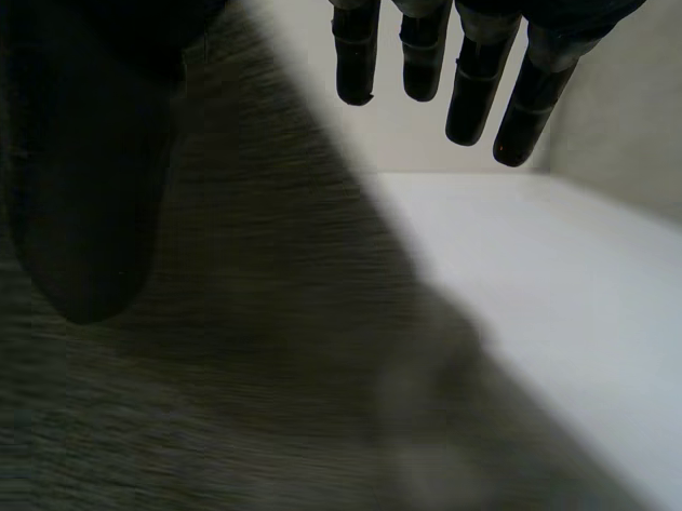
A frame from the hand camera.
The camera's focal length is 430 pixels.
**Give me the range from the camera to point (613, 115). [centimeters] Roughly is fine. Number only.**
70

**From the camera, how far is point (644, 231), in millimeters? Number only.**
573

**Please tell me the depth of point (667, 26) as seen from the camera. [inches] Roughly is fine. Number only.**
24

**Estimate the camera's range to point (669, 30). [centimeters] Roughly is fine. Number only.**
61

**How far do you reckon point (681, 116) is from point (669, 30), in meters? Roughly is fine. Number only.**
0.13

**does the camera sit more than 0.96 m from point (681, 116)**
no

